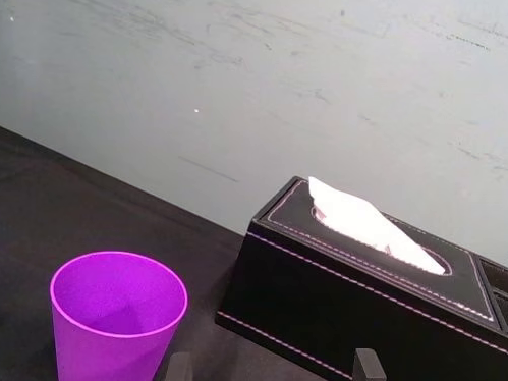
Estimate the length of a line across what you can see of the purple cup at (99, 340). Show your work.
Actual size ≈ 5.5 cm
Endpoints: (55, 345), (173, 334)
Size in pixels = √((173 − 55)² + (345 − 334)²) = 119 px
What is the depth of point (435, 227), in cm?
62.2
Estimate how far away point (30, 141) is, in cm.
48.2
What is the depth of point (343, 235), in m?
0.295
